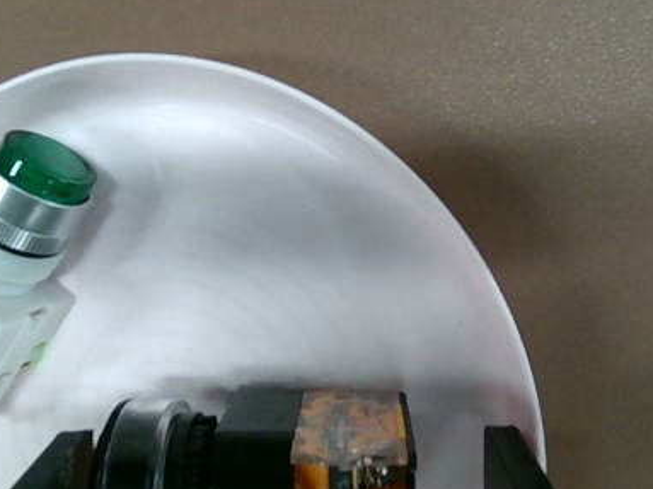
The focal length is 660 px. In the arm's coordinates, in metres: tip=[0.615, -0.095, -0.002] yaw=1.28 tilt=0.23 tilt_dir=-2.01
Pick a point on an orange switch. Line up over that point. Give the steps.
Orange switch: pixel (244, 481)
Spot straight below the gripper: (289, 440)
Error right in the image ≈ -0.001 m
Error up in the image ≈ 0.004 m
Image right, in the arm's axes = (cos(yaw), sin(yaw)) = (cos(1.28), sin(1.28)) = (0.287, 0.958)
Image up, in the arm's axes = (-sin(yaw), cos(yaw)) = (-0.958, 0.287)
Move = error right × image right + error up × image up = -0.001 × (0.287, 0.958) + 0.004 × (-0.958, 0.287) = (-0.004, 0.000) m
Goal = tip + move = (0.615, -0.095) + (-0.004, 0.000) = (0.611, -0.095) m
Length of the move = √((-0.004)² + 0.000²) = 0.004 m
Lined up already (within 0.02 m)? 0.004 < 0.02, so yes
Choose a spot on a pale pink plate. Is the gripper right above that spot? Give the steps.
Pale pink plate: pixel (295, 215)
Spot straight below the gripper: (289, 440)
Error right in the image ≈ 0.001 m
Error up in the image ≈ 0.056 m
Image right, in the arm's axes = (cos(yaw), sin(yaw)) = (cos(1.28), sin(1.28)) = (0.287, 0.958)
Image up, in the arm's axes = (-sin(yaw), cos(yaw)) = (-0.958, 0.287)
Move = error right × image right + error up × image up = 0.001 × (0.287, 0.958) + 0.056 × (-0.958, 0.287) = (-0.053, 0.017) m
Goal = tip + move = (0.615, -0.095) + (-0.053, 0.017) = (0.562, -0.078) m
Length of the move = √((-0.053)² + 0.017²) = 0.056 m
Lined up (within 0.02 m)? 0.056 ≥ 0.02, so no
